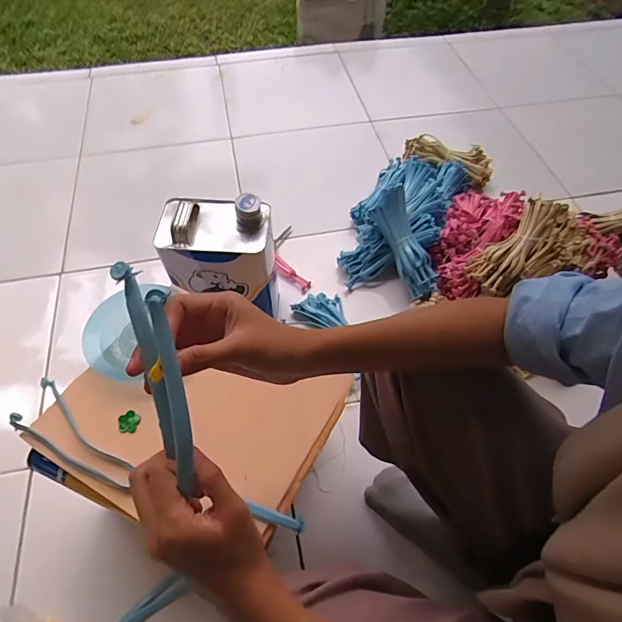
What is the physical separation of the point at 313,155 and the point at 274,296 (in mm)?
438

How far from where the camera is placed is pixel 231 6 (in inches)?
77.04

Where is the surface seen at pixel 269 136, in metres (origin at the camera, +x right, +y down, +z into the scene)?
(-0.105, -0.442, 1.044)

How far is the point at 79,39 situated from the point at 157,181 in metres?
1.149

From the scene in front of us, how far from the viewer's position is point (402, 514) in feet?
1.981

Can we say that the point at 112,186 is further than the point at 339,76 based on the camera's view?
No

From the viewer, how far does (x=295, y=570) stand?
1.846 feet

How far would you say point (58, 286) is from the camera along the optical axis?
2.776 feet

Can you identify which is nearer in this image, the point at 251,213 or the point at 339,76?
the point at 251,213

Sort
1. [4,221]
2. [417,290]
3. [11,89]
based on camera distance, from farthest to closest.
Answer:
[11,89], [4,221], [417,290]

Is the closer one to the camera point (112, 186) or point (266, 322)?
point (266, 322)

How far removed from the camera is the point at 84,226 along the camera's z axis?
3.864 feet

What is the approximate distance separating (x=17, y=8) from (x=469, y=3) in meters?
1.990

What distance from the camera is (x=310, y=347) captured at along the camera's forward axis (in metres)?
0.315

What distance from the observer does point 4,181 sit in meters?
1.012

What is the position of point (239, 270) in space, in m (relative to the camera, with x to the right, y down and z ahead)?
(-0.108, -0.062, 0.628)

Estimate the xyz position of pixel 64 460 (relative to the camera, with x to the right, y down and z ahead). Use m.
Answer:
(-0.255, 0.154, 0.427)

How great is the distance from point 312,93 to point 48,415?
128.7 centimetres

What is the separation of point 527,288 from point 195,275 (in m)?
0.473

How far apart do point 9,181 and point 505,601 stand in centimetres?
126.4

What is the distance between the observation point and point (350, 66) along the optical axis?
1.356 m

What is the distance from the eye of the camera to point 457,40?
1314 mm

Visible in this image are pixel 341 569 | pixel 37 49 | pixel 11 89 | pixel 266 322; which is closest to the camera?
pixel 266 322
